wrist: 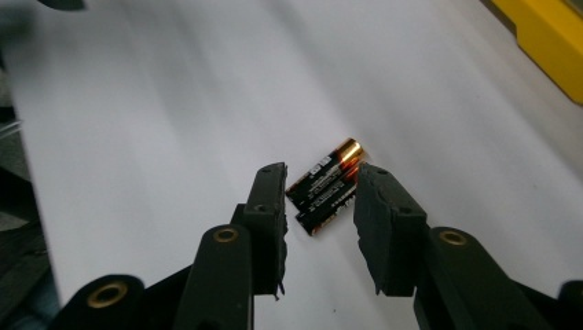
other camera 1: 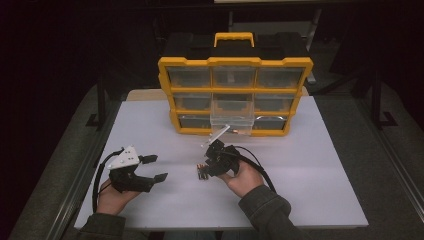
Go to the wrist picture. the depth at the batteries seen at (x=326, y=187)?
Around 15.9 centimetres.
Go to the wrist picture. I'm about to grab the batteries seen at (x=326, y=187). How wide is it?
Around 2.5 centimetres across.
